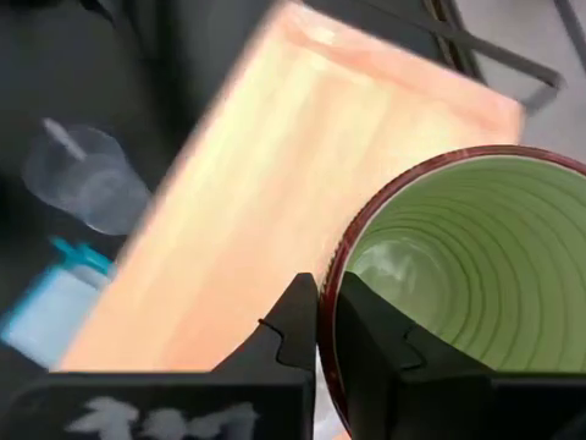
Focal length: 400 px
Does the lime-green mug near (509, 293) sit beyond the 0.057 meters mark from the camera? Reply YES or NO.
YES.
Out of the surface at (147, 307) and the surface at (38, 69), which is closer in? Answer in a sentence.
Pretty sure it's the surface at (147, 307).
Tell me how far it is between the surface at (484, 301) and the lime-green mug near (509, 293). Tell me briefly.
~0.010 meters
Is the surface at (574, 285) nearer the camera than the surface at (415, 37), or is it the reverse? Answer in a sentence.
It's the surface at (574, 285).
